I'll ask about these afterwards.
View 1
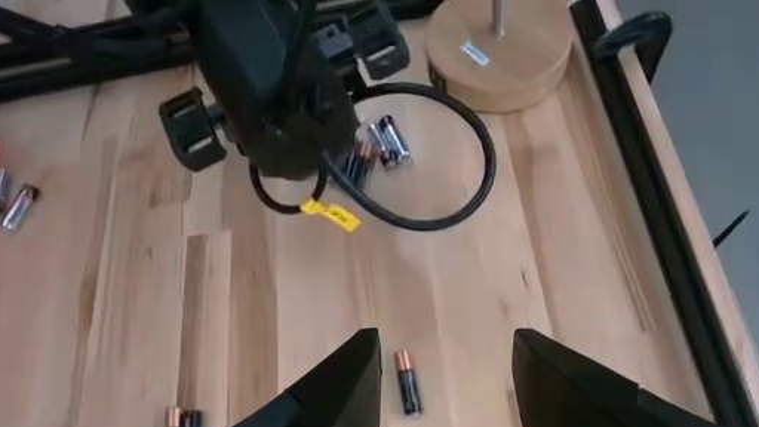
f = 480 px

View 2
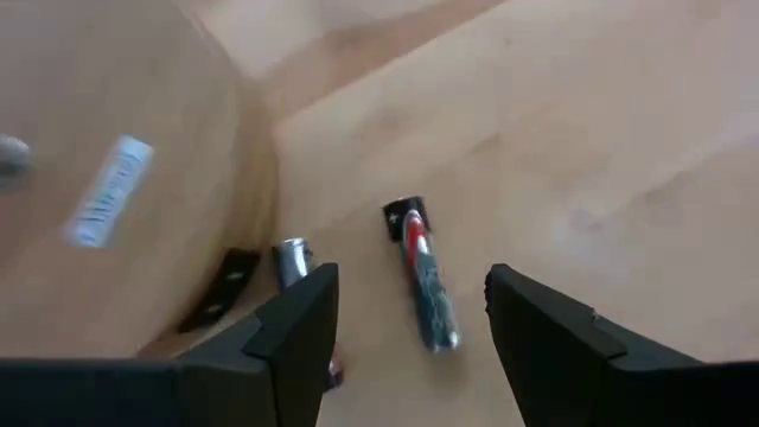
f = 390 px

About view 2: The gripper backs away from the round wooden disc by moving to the right.
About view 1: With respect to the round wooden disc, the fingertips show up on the left side of the frame.
